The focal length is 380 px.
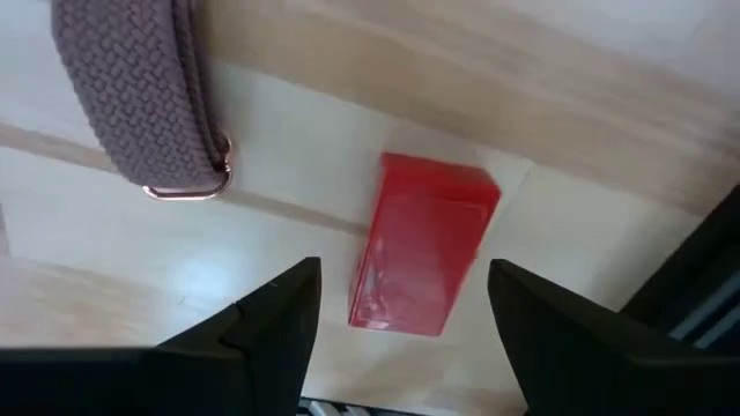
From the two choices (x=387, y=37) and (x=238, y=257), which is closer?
(x=387, y=37)

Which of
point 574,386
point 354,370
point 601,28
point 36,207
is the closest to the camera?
point 574,386

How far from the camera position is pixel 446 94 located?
10.6 cm

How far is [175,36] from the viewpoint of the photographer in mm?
83

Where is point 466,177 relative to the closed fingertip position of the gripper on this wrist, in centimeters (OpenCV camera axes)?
(1.8, -2.9, 0.3)

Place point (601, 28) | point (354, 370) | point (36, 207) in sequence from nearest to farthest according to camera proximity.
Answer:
point (601, 28), point (36, 207), point (354, 370)

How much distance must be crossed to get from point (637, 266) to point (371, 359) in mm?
114

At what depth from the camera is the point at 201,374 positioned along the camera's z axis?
0.152 feet

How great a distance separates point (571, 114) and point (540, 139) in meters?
0.011

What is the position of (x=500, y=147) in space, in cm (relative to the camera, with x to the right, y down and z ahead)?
(3.9, -2.0, 11.5)

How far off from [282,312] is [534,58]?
0.300 feet

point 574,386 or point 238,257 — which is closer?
point 574,386

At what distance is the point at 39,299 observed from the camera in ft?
0.468

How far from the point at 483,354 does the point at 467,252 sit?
7.5 centimetres

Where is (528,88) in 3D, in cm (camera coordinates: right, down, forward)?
(4.4, -3.5, 10.6)

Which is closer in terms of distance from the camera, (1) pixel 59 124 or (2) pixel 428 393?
(1) pixel 59 124

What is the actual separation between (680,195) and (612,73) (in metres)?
0.054

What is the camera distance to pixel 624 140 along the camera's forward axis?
0.377 ft

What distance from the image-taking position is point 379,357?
0.166 m

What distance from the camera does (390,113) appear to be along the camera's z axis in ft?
0.357

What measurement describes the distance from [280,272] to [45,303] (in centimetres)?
9.3

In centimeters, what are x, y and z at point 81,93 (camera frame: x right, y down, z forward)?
(-6.3, -2.6, 8.1)

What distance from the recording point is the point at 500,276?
0.097m

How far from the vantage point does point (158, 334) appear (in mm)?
155

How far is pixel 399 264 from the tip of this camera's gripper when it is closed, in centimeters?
0.9

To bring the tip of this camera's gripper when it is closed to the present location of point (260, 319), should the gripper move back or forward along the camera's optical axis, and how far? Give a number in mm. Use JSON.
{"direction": "back", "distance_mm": 41}

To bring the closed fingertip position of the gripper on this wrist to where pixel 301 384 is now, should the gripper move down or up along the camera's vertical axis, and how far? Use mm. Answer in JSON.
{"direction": "down", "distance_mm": 23}
